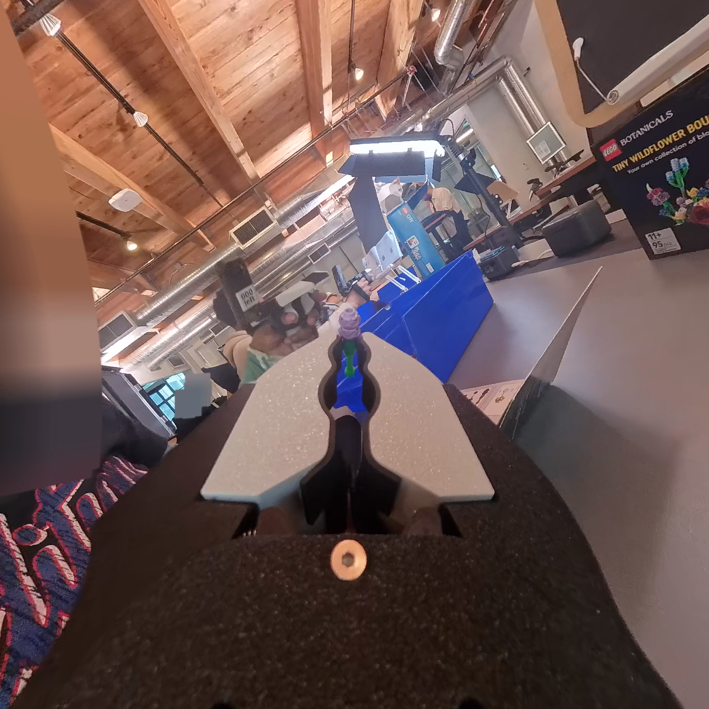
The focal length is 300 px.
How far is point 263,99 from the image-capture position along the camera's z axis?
3.454 m

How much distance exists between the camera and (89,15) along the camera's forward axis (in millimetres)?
1999

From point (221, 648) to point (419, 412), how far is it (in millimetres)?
62

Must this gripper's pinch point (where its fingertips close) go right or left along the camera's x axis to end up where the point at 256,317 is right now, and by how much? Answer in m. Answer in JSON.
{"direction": "left", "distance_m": 0.136}

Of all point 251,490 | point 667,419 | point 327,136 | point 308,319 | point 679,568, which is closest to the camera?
point 251,490

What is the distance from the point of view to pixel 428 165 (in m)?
0.881

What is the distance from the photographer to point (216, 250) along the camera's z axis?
14.867ft

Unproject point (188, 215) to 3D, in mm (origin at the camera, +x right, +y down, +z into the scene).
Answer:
(-2454, -2060, 4408)

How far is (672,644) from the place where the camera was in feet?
0.309

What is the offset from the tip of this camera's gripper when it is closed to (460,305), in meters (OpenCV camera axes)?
(0.159, -0.064, 0.295)

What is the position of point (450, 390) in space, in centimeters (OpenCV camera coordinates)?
(3.0, 1.1, 9.4)

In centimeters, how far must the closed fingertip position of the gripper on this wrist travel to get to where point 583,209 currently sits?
50.8

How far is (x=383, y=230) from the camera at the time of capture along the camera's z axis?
132.2cm

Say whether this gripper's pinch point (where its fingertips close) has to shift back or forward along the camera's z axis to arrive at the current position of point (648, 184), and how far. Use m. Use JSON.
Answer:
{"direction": "forward", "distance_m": 0.126}

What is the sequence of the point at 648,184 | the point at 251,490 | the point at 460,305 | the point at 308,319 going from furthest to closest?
1. the point at 460,305
2. the point at 308,319
3. the point at 648,184
4. the point at 251,490

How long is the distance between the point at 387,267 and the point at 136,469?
4.146ft

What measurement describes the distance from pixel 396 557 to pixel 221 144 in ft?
15.462

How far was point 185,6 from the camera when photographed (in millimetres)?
2267

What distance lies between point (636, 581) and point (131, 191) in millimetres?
3907

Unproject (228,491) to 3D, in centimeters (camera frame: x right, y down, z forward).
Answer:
(-2.7, 3.0, 6.4)

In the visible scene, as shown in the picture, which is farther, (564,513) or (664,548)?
(664,548)

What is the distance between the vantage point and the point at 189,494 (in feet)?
0.208

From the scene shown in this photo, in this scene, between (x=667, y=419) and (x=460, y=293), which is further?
(x=460, y=293)

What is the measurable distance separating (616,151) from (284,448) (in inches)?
15.42

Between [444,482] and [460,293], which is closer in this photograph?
[444,482]

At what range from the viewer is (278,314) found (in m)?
0.406

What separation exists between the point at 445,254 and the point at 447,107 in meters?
2.415
